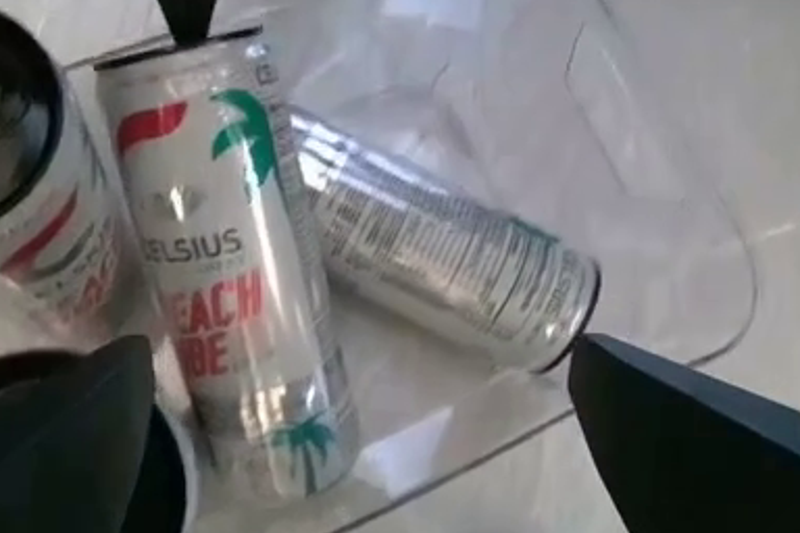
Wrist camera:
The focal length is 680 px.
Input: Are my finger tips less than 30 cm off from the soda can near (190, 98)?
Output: yes
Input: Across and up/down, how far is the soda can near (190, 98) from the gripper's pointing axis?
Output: 4.3 cm to the left; 2.7 cm up
